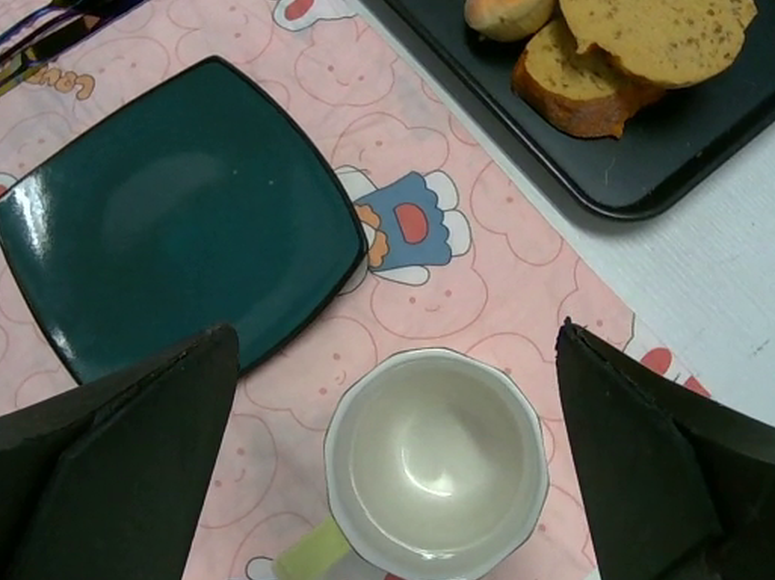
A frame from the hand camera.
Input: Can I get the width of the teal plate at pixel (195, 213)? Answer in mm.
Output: ~187 millimetres
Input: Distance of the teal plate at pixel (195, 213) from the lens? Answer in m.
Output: ~0.351 metres
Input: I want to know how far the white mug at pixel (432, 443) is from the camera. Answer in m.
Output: ~0.313 metres
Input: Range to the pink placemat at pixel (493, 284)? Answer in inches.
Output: ~13.5 inches
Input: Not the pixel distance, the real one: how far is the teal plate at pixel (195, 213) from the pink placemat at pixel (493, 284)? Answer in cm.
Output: ~18.1 centimetres
